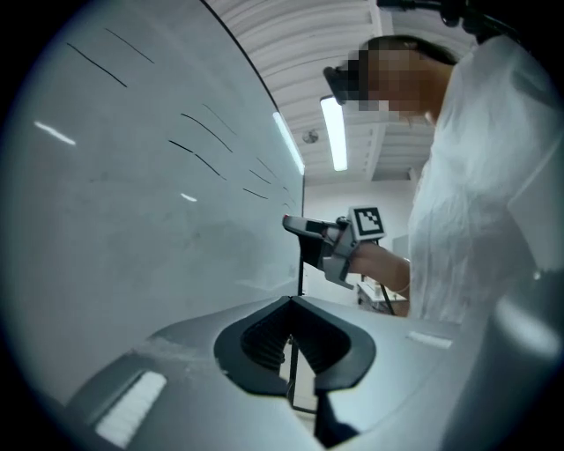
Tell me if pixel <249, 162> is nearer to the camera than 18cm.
no
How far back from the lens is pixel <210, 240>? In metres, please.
0.199m
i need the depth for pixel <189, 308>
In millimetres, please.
150mm
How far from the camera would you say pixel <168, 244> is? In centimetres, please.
13.7cm
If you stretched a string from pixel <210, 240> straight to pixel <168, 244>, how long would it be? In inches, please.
2.7in
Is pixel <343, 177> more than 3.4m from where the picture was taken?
no
